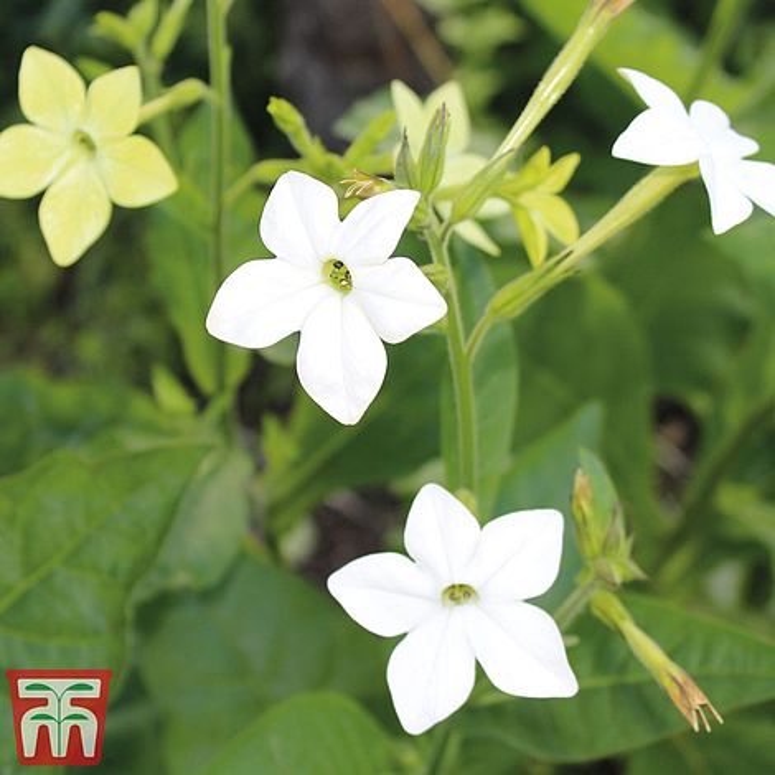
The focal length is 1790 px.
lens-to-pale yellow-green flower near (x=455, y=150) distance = 40.6 cm.
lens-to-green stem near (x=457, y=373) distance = 35.8 cm.
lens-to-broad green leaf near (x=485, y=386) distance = 41.0 cm.
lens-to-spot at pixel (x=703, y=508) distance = 51.3 cm.
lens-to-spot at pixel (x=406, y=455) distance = 47.8 cm.
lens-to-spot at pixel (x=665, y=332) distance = 56.9 cm.
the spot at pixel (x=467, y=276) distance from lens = 41.1 cm.
